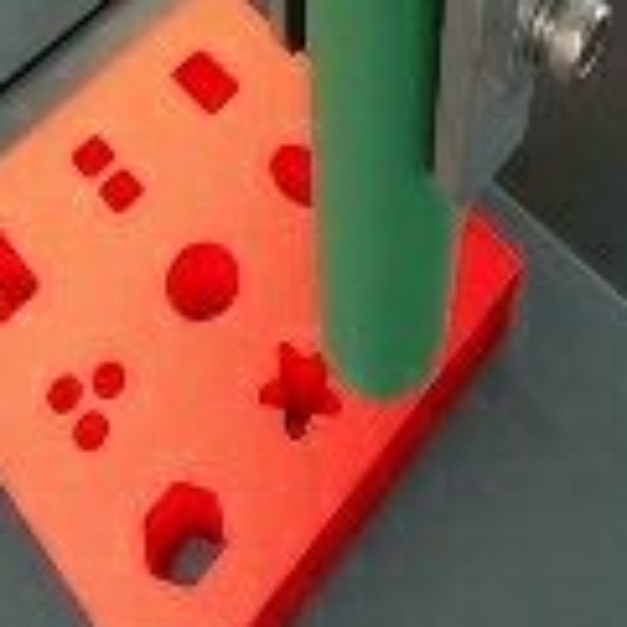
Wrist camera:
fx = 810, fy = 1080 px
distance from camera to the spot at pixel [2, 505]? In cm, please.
Around 40.4 centimetres.
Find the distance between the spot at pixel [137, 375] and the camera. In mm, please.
Around 374 millimetres.
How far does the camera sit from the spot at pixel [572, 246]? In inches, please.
Around 18.0 inches.
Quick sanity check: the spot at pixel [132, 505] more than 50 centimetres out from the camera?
No.
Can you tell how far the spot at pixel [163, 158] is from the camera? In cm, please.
Around 42.6 centimetres.
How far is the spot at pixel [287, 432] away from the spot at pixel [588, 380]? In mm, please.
Around 161 millimetres.
